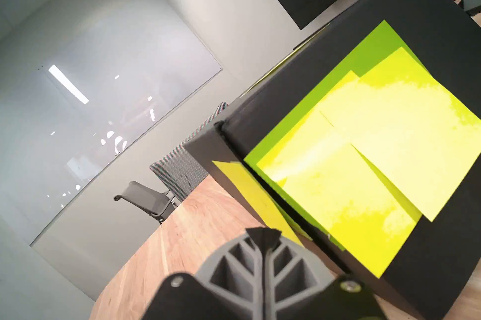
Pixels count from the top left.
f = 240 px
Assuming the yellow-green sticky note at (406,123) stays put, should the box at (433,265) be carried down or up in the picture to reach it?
Up
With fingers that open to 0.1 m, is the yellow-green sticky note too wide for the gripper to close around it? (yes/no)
No
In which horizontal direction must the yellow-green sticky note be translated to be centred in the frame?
Left
